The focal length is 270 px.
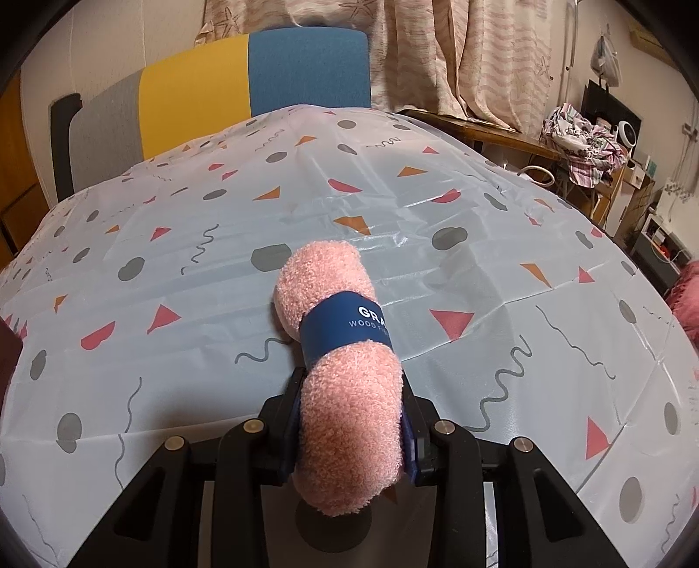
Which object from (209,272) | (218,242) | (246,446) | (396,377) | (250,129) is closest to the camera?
(246,446)

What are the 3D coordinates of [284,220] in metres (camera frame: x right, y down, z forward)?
(-0.055, -0.074, 0.222)

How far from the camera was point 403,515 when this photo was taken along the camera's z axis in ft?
0.271

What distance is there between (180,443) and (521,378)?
0.524 ft

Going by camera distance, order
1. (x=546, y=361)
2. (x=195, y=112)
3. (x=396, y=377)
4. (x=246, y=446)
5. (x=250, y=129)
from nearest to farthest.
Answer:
(x=246, y=446) < (x=396, y=377) < (x=546, y=361) < (x=250, y=129) < (x=195, y=112)

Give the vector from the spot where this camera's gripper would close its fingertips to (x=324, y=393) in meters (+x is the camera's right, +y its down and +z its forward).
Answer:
(-0.009, -0.008, -0.045)

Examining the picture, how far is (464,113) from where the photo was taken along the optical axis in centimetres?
69.3

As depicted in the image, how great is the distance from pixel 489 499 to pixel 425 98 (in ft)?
3.550

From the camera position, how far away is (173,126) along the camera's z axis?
562 mm

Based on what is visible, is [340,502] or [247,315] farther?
[247,315]

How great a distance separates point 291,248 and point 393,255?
7.6 centimetres

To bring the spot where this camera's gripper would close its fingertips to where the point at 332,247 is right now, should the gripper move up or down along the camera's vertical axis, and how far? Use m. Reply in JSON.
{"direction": "up", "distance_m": 0.065}

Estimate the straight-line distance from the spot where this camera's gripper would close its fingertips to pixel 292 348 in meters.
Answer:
0.035

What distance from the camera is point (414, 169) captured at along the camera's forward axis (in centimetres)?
29.0

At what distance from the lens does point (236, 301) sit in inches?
6.39

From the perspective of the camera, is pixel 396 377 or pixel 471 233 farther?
pixel 471 233

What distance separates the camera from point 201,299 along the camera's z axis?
0.163 metres

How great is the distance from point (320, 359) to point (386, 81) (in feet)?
3.713

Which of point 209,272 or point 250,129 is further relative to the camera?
point 250,129

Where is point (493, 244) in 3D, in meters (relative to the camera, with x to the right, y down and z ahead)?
(0.123, -0.051, 0.199)

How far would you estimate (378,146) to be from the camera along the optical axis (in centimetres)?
33.1

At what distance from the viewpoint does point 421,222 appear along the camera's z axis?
22.0 centimetres

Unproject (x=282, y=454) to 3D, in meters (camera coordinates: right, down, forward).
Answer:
(-0.019, 0.043, 0.067)

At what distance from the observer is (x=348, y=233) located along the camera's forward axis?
0.208 meters

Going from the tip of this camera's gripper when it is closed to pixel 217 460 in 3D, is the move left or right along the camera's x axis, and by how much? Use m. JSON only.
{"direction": "left", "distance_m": 0.036}

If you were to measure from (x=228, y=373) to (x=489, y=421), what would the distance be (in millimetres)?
135

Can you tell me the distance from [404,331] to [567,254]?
0.219 metres
